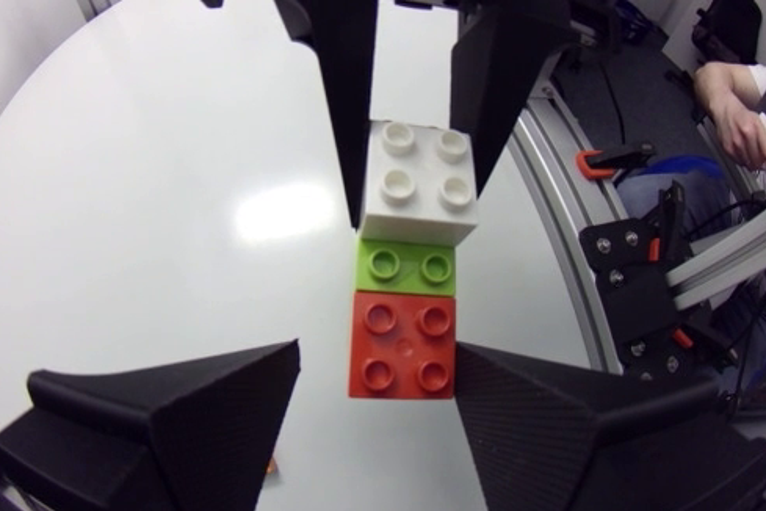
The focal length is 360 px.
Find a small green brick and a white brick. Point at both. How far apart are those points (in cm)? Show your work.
Small green brick: pixel (398, 267), depth ≈ 10.2 cm
White brick: pixel (420, 201), depth ≈ 9.3 cm
Offset across the image ≈ 1.8 cm
Depth offset = 10.2 - 9.3 = 0.9 cm
Straight-line distance = √(offset across the image² + depth offset²) = √(1.8² + 0.9²) = 2.0 cm
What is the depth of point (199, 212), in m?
0.30
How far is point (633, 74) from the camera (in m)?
1.62
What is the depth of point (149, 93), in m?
0.36
